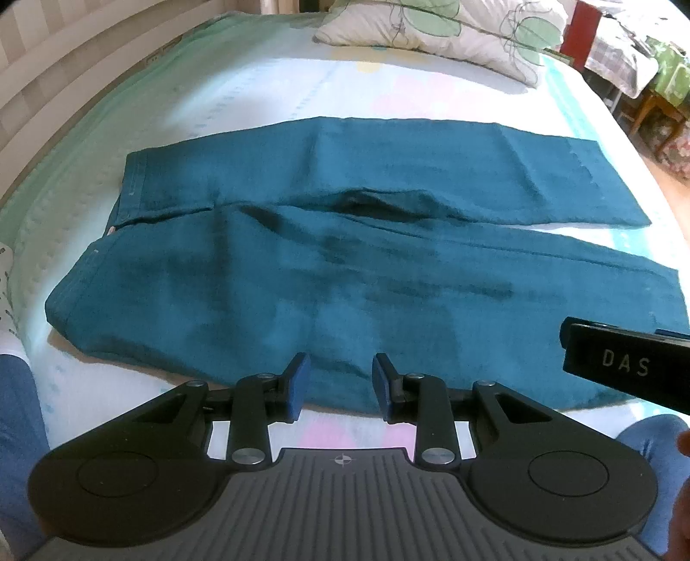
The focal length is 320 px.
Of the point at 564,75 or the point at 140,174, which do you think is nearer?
the point at 140,174

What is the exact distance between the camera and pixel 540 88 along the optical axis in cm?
58.2

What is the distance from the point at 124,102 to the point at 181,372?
72.7 cm

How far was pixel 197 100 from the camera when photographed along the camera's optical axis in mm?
533

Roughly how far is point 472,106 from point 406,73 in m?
0.171

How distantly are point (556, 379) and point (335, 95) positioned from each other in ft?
1.838

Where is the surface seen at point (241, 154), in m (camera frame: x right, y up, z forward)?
(-0.130, 0.180, 0.392)

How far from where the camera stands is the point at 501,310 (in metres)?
0.288

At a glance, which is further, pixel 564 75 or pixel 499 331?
pixel 564 75

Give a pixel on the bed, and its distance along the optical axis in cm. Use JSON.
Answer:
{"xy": [268, 86], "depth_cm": 54.1}

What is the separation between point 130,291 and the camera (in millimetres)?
286

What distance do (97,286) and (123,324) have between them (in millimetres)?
61

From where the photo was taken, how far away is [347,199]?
35.3cm

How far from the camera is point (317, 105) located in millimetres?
496

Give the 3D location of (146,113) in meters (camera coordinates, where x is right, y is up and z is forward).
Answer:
(-0.412, 0.379, 0.527)

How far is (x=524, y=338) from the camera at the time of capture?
10.81 inches

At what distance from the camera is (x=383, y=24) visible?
0.579 meters

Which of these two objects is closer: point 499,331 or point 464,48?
point 499,331
